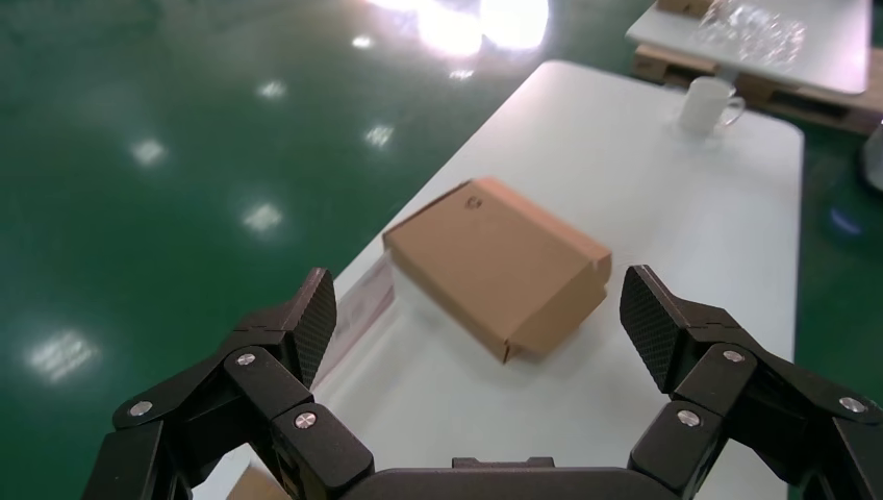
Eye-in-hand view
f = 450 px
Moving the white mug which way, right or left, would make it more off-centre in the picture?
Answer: Right
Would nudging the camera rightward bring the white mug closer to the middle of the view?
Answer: Yes
